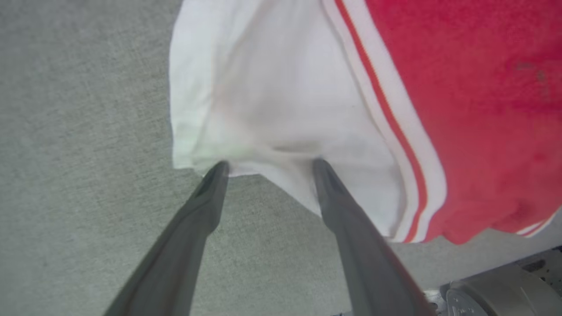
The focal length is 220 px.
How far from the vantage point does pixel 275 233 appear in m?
0.12

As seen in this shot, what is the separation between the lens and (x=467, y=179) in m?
0.11

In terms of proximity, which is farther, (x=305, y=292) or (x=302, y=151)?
(x=305, y=292)

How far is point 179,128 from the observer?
0.10 meters

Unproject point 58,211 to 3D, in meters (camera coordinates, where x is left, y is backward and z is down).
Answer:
(0.128, -0.115, 0.036)

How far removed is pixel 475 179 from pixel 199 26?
158mm

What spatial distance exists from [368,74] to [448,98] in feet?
0.14

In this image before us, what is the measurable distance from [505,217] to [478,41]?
10.5cm

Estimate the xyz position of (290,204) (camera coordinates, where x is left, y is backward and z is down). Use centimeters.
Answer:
(-0.5, -11.5, 2.9)

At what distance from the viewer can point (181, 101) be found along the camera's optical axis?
100 millimetres

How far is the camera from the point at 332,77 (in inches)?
3.96

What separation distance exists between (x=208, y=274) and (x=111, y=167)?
0.08m

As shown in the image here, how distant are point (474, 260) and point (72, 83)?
10.12 inches

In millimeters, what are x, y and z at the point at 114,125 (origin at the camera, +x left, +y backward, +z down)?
(82, -103, -12)

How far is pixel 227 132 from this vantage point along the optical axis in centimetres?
10.2

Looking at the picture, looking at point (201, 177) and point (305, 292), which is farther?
point (305, 292)

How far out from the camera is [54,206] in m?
0.12

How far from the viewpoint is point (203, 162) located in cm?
10.7

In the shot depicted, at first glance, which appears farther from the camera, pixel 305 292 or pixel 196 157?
pixel 305 292

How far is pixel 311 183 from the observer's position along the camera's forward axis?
0.367 ft

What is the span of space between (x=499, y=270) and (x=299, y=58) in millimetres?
194
